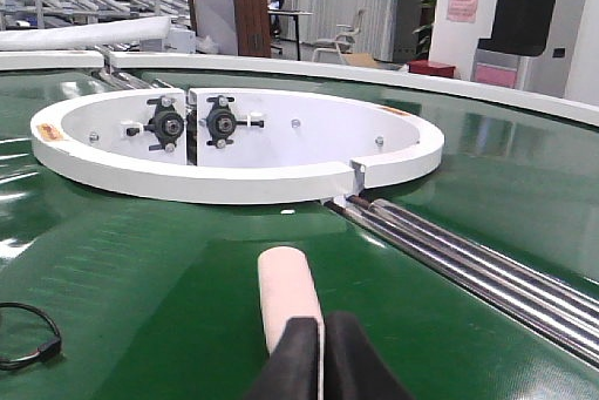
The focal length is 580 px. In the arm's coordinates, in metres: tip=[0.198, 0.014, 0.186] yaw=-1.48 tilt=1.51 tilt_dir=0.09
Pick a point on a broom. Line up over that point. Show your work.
Broom: at (285, 284)
Spot straight below the gripper: below the picture
Gap right in the picture: about -0.009 m
Gap up in the picture: about 0.248 m
Picture right, in the arm's axes = (cos(yaw), sin(yaw)) = (cos(-1.48), sin(-1.48)) = (0.091, -0.996)
Picture up, in the arm's axes = (-sin(yaw), cos(yaw)) = (0.996, 0.091)
Move = gap right * picture right + gap up * picture up = -0.009 * (0.091, -0.996) + 0.248 * (0.996, 0.091) = (0.246, 0.032) m
Goal = tip + move = (0.198, 0.014) + (0.246, 0.032) = (0.444, 0.046) m
Length of the move = sqrt(0.246^2 + 0.032^2) = 0.248 m
Already lined up (within 0.02 m)? 0.248 >= 0.02, so no
